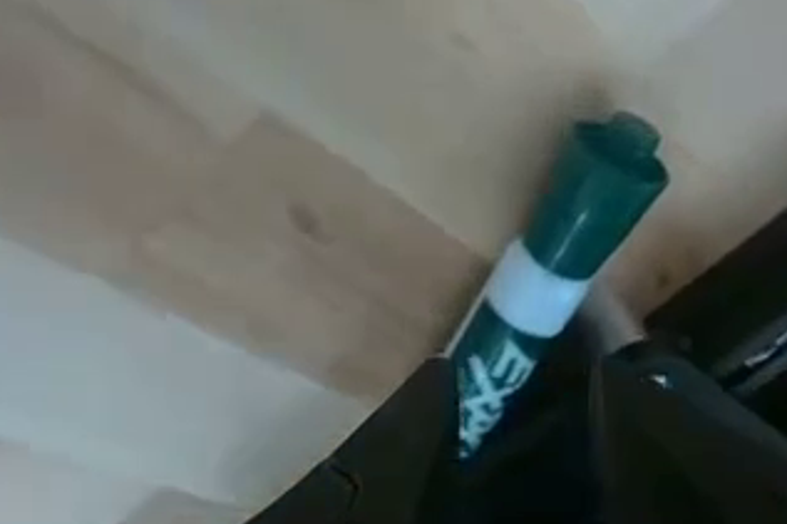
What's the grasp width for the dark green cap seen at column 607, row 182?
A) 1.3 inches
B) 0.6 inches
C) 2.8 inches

B

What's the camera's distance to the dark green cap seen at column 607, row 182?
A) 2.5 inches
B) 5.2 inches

B

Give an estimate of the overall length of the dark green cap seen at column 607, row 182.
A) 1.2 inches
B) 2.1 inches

A

